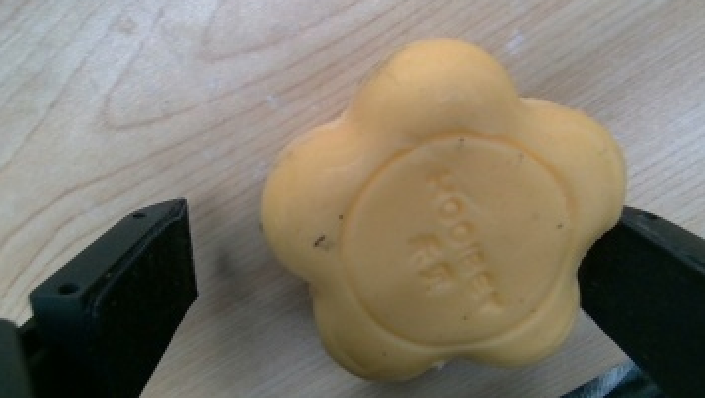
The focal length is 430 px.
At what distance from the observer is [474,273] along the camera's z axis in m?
0.073

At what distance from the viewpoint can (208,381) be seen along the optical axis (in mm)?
112

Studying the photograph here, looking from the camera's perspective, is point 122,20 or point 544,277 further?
point 122,20

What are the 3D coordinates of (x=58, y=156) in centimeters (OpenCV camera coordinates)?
(-6.7, -1.0, 9.6)

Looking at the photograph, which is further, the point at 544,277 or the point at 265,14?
the point at 265,14

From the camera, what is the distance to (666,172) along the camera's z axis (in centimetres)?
10.2

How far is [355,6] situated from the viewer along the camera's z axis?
3.56 inches

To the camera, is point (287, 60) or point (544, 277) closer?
point (544, 277)

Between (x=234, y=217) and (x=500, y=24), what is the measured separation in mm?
72

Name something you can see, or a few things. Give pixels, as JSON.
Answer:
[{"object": "orange soap", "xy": [445, 207]}]

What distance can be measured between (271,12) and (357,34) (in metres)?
0.018

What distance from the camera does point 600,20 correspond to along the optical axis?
0.305ft

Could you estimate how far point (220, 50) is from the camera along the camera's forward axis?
0.301 ft

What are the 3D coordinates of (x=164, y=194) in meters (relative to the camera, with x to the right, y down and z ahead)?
(-0.044, -0.001, 0.099)

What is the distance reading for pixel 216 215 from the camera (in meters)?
0.101

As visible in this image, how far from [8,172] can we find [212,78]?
5.3cm

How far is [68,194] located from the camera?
0.099 meters
